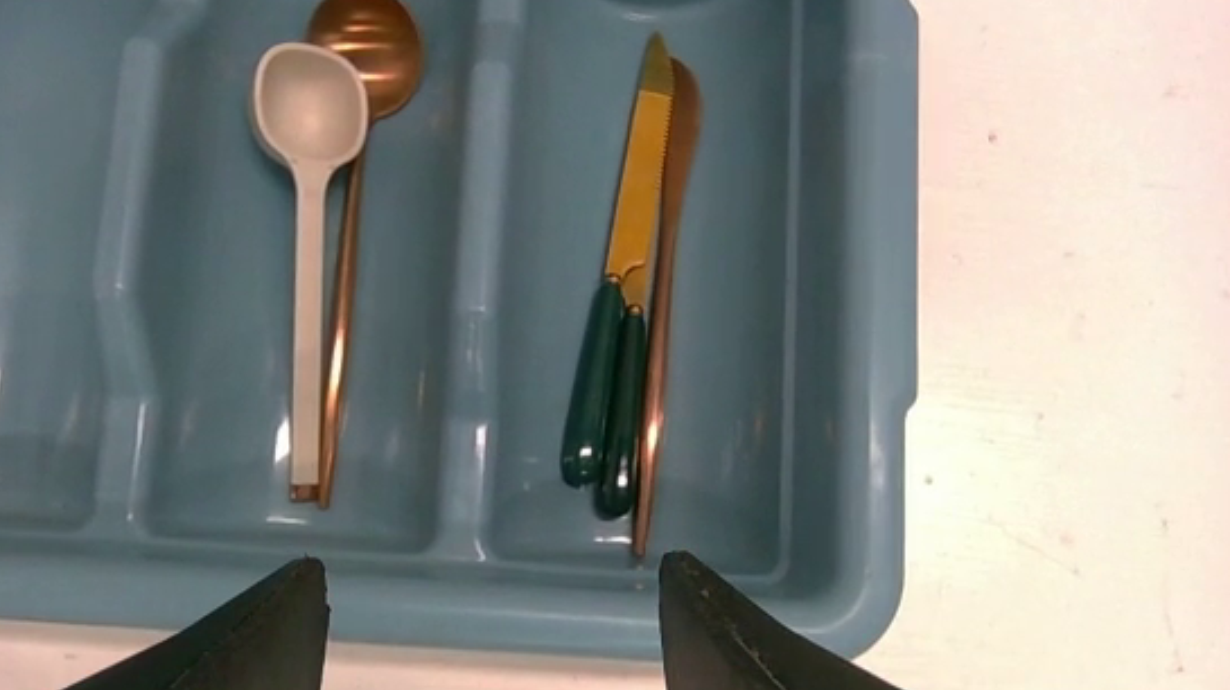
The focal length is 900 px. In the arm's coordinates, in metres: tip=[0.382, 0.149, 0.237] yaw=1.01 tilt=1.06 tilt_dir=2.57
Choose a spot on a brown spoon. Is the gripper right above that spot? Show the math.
Brown spoon: at (362, 23)
Spot straight below the gripper: (504, 599)
Gap right in the picture ≈ -0.055 m
Gap up in the picture ≈ 0.225 m
Picture right, in the arm's axes = (cos(yaw), sin(yaw)) = (cos(1.01), sin(1.01)) = (0.532, 0.847)
Picture up, in the arm's axes = (-sin(yaw), cos(yaw)) = (-0.847, 0.532)
Move = gap right × picture right + gap up × picture up = -0.055 × (0.532, 0.847) + 0.225 × (-0.847, 0.532) = (-0.220, 0.073) m
New position = tip + move = (0.382, 0.149) + (-0.220, 0.073) = (0.162, 0.222) m
Length of the move = √((-0.220)² + 0.073²) = 0.232 m
Lined up (within 0.02 m)? 0.232 ≥ 0.02, so no
